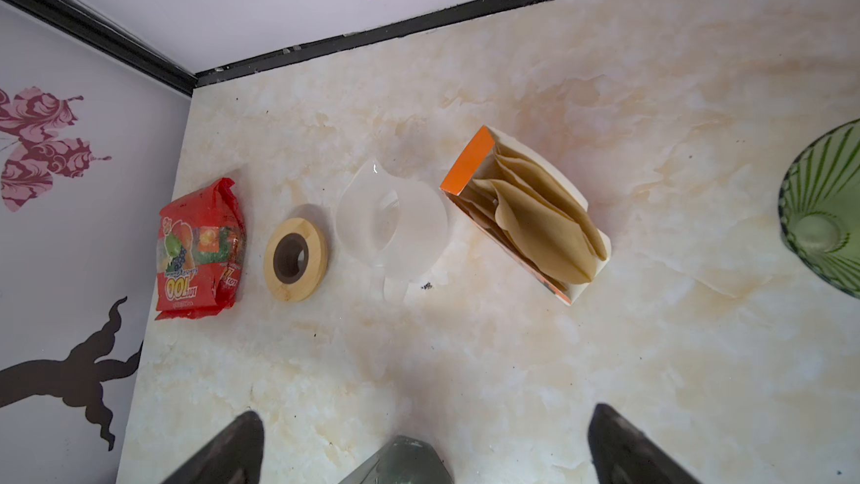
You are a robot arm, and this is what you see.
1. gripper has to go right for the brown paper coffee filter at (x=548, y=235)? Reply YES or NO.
YES
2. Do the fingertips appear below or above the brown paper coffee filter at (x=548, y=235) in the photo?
below
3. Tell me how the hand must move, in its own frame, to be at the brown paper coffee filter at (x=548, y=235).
9.4 centimeters to the right, 2.3 centimeters down and 15.8 centimeters forward
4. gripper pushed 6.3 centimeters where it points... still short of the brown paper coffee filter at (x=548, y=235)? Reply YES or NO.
YES
